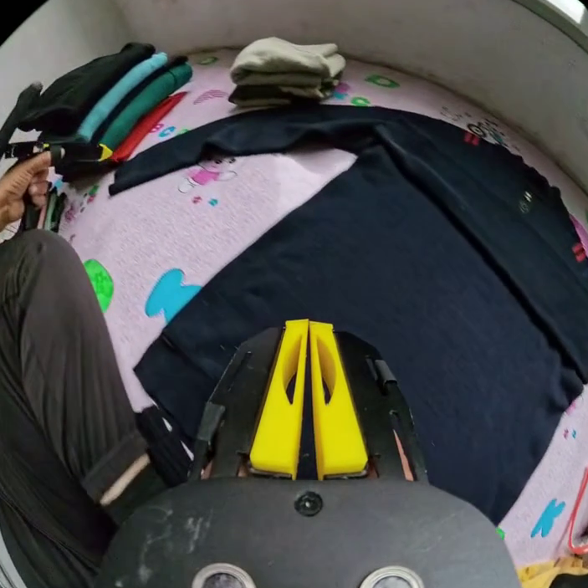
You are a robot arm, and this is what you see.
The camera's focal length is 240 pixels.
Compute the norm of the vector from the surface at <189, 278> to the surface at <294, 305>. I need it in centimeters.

15.9 centimeters

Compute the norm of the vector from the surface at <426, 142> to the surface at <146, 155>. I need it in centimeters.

61.5 centimeters

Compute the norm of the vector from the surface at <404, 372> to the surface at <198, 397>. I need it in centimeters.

26.0 centimeters

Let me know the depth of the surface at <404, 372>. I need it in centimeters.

25.6 centimeters

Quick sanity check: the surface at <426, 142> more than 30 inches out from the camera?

nope

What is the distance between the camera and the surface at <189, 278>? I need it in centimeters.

32.6 centimeters

